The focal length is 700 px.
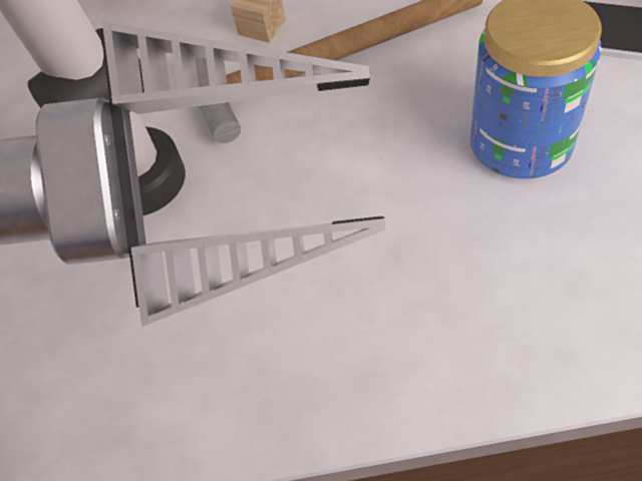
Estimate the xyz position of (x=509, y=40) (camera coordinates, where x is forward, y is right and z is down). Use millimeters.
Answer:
(505, 136, -145)

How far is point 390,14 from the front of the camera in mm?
697

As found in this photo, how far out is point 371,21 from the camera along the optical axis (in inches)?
27.34

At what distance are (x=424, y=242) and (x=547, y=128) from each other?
0.130m

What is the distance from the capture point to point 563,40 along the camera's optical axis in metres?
0.499

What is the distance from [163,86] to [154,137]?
302 mm

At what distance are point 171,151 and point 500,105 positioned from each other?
28.2 centimetres

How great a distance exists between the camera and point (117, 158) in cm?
32.9

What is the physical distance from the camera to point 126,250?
32.9cm

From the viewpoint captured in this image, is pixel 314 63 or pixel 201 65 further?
pixel 201 65

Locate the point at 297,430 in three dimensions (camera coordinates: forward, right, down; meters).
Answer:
(0.499, -0.017, 0.136)

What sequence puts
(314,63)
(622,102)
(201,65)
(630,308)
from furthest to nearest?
(201,65) > (622,102) > (630,308) > (314,63)

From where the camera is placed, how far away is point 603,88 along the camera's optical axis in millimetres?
644

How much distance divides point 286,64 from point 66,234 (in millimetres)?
127

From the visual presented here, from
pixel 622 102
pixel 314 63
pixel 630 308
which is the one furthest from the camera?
pixel 622 102

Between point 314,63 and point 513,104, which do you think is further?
point 513,104

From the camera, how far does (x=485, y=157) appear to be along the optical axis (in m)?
0.595

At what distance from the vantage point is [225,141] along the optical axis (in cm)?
65.8

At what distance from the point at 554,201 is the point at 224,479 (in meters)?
0.342

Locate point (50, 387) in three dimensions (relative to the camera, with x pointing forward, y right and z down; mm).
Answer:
(540, -209, 113)

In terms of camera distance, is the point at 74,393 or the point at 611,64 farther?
the point at 611,64

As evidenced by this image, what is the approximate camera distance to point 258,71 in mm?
675

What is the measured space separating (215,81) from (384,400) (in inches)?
11.08
